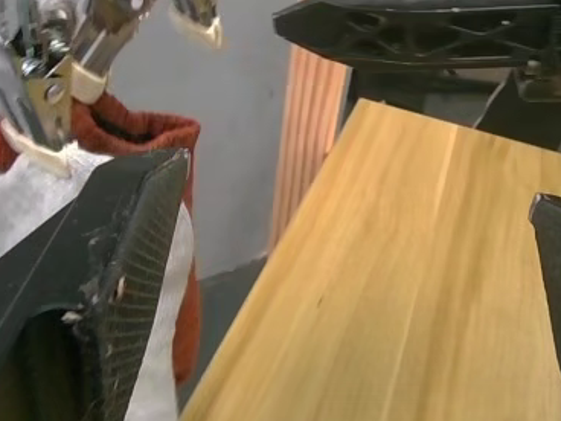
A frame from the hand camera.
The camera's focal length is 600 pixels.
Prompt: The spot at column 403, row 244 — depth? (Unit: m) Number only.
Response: 0.471

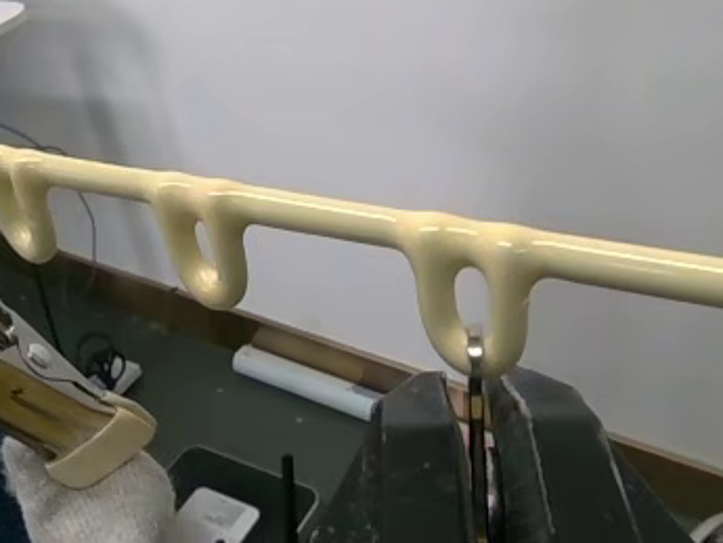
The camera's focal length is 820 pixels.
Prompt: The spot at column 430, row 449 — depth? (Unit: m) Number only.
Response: 0.076

